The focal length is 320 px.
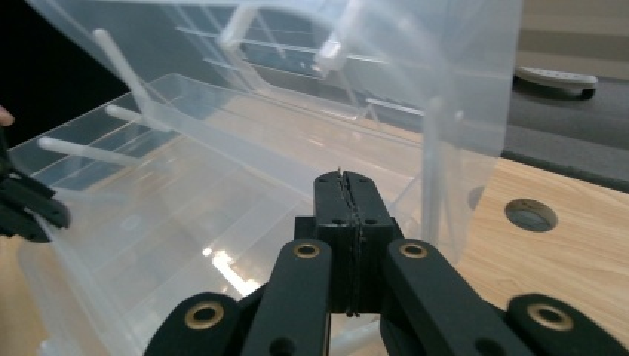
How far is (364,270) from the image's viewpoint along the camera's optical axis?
0.274ft

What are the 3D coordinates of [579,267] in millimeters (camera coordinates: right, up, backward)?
(248, -84, -299)

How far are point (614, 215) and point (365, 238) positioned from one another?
39.4 cm

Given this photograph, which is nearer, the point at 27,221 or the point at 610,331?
the point at 27,221

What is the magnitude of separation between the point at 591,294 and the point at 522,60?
1169 millimetres

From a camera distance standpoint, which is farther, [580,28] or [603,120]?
[603,120]

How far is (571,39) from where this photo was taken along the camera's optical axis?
104.9cm

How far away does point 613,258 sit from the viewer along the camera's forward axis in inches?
11.83

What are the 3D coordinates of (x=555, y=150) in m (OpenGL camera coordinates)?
(0.961, 0.108, -1.272)

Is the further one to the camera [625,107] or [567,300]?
[625,107]

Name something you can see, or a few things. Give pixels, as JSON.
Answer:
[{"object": "raised lid", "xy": [445, 82]}]

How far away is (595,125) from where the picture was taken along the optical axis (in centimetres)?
134.4

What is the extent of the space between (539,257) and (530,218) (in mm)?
53

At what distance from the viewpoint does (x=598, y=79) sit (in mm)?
1590

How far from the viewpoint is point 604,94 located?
1501 mm

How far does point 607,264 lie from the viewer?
297mm

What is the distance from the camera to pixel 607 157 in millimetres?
1195

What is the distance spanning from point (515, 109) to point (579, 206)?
4.609ft
